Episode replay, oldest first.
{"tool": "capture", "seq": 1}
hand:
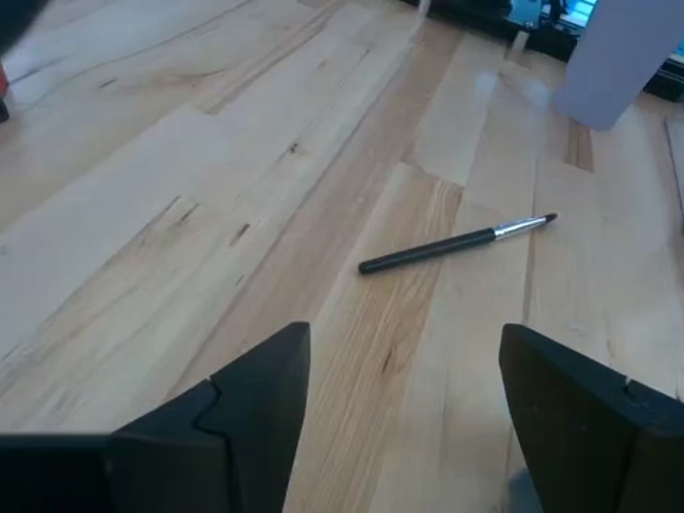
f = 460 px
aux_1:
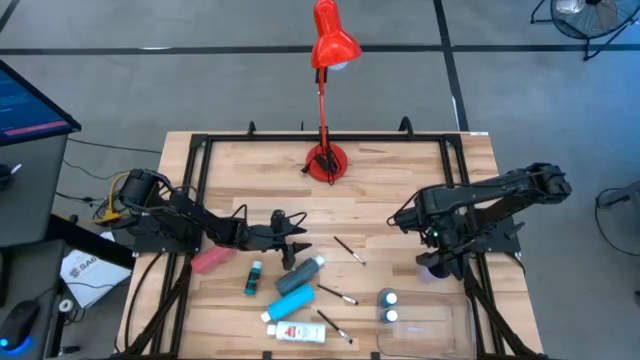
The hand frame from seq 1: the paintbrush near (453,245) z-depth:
9 inches
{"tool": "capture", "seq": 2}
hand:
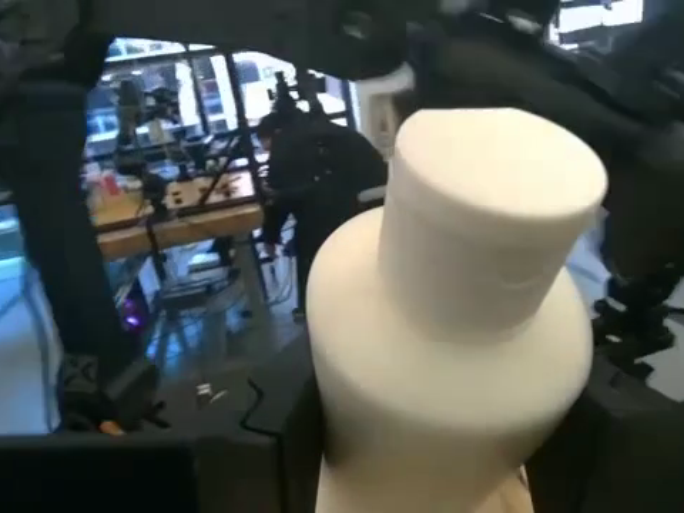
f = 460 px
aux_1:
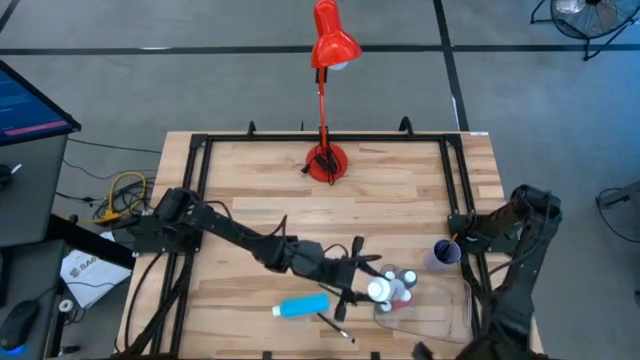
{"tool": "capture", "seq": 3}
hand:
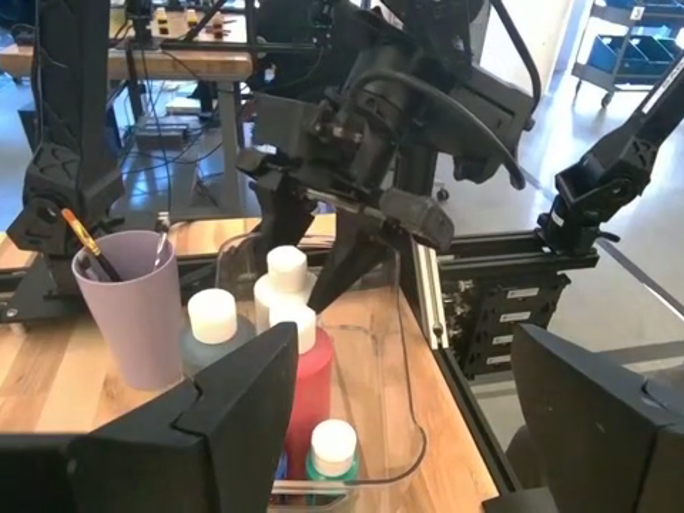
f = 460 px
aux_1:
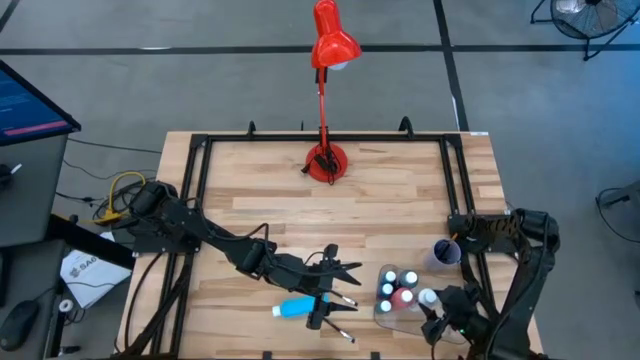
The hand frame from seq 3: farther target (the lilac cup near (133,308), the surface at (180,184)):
the surface at (180,184)
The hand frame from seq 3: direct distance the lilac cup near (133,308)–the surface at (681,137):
188 inches
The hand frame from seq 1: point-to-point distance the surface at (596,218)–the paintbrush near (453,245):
5 inches
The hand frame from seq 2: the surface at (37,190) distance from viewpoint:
13 inches
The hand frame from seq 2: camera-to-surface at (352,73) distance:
10 inches
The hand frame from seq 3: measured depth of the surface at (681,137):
151 inches
